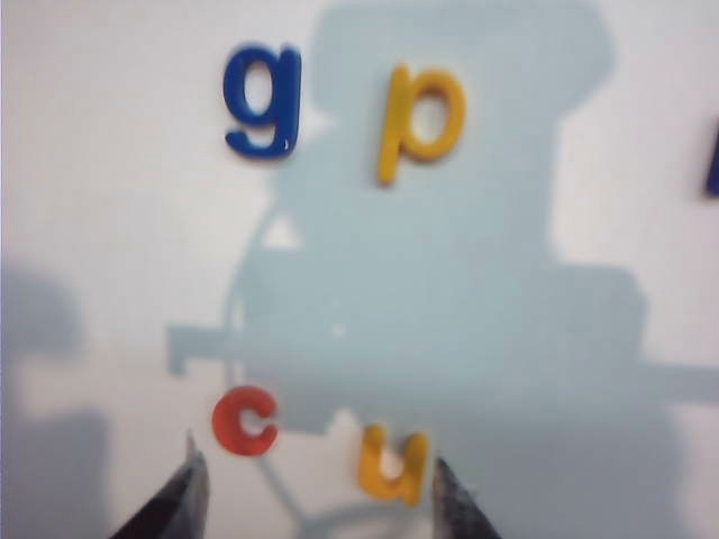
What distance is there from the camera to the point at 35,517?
0.683 ft

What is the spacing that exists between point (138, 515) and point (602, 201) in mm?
135

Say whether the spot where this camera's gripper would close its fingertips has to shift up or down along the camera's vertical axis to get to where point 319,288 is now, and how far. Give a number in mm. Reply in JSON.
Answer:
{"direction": "up", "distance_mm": 31}

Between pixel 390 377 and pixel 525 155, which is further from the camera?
pixel 390 377

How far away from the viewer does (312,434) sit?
178mm

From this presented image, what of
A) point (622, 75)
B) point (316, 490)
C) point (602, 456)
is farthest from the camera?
point (316, 490)

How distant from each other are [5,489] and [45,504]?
0.019m

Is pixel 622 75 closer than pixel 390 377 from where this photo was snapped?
Yes

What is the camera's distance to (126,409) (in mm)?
189

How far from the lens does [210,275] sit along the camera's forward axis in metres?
0.172

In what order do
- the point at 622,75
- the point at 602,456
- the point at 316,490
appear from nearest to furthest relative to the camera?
1. the point at 622,75
2. the point at 602,456
3. the point at 316,490

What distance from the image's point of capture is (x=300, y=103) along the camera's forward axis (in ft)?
0.510

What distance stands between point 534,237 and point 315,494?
117 millimetres

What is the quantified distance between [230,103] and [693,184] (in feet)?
0.442

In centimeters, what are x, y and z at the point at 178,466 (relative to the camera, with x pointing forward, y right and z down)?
(19.1, -7.0, 7.4)

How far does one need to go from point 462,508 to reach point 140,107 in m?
0.150

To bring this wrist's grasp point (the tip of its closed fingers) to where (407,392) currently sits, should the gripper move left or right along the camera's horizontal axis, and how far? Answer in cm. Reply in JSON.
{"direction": "right", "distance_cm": 2.3}

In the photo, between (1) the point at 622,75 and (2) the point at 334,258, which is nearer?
(1) the point at 622,75

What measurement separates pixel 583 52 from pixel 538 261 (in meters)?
0.059

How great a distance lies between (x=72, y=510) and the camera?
0.204 m

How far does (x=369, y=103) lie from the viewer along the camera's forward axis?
0.152 meters

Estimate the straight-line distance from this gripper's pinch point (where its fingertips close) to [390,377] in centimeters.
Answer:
7.5

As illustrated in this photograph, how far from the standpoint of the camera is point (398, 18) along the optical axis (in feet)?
0.478

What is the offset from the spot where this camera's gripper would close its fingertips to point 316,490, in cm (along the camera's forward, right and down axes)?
(8.7, -0.9, 4.2)

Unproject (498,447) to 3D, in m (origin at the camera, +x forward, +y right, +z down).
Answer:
(0.168, 0.043, 0.059)

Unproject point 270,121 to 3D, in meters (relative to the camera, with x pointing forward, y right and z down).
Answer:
(0.155, -0.029, -0.044)

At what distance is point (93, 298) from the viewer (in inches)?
7.17
